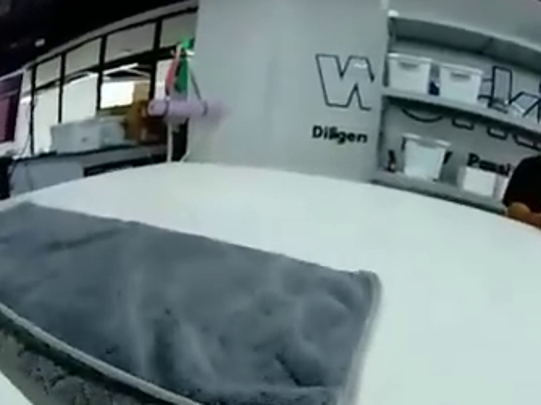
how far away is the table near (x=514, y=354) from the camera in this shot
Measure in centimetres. 21.8 cm
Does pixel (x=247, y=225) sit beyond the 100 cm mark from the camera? no
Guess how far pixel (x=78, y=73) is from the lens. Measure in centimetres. 452.7 cm
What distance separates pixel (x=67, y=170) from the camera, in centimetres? 229.1 cm
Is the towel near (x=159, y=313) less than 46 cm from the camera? yes
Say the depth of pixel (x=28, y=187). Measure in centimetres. 252.7 cm
